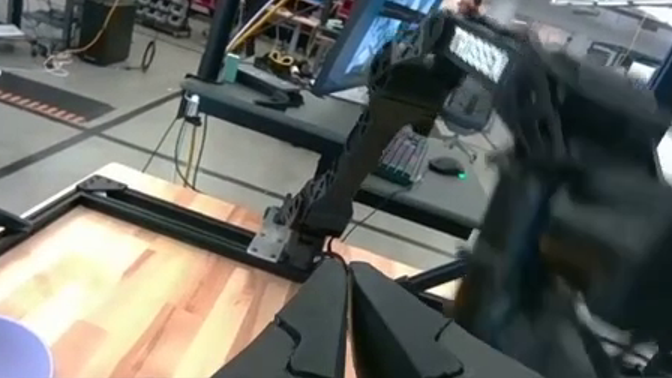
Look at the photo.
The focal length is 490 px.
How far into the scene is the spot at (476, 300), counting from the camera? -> About 30.9 centimeters.
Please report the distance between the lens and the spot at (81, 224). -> About 70.4 centimeters.
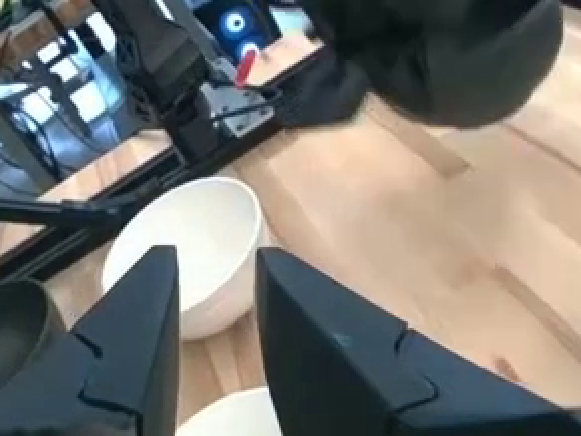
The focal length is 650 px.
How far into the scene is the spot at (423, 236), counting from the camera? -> About 54.1 centimeters.
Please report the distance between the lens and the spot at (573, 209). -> About 50.2 centimeters.
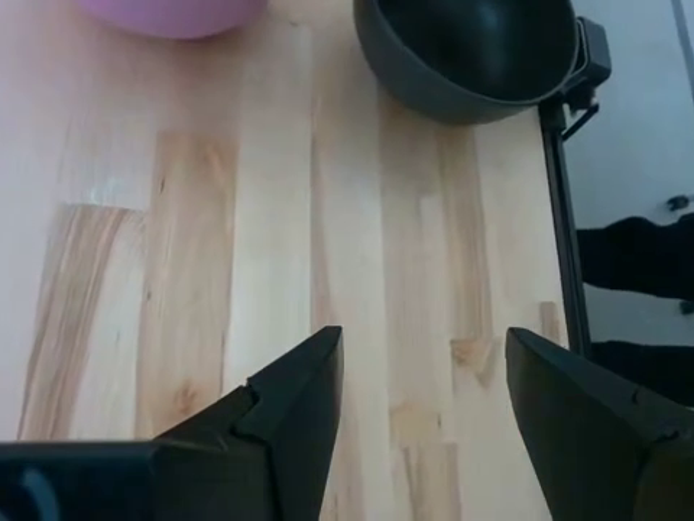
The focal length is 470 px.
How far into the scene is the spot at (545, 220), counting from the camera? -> About 34.6 centimeters.
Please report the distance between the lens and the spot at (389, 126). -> About 31.9 centimeters.
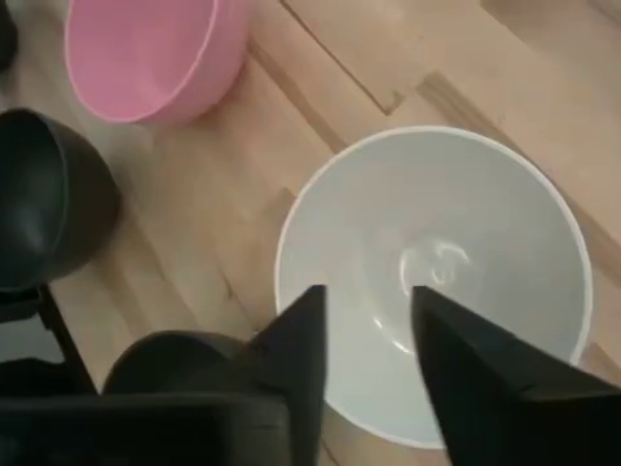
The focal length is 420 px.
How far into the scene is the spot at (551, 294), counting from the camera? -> About 19.1 centimeters.
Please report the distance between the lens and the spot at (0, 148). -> About 38.8 centimeters.
